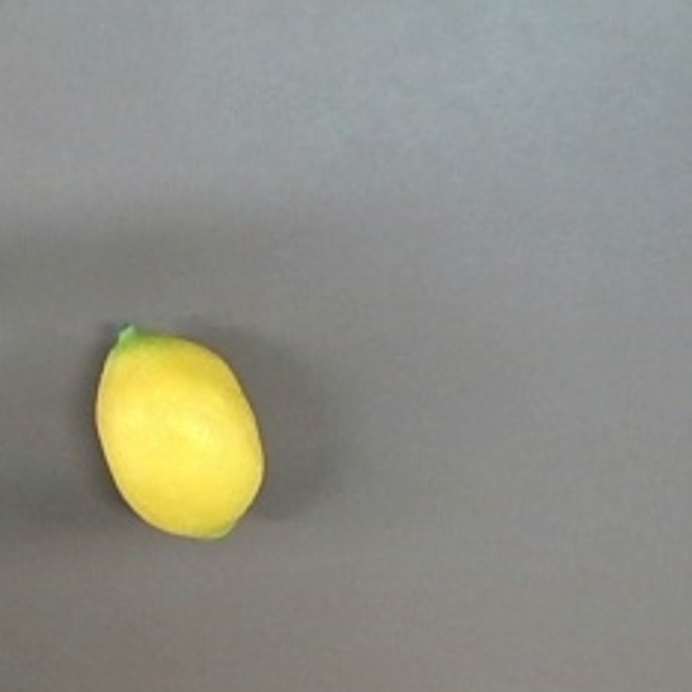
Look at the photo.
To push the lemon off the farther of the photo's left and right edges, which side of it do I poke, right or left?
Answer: Left
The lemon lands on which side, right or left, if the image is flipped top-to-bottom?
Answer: Left
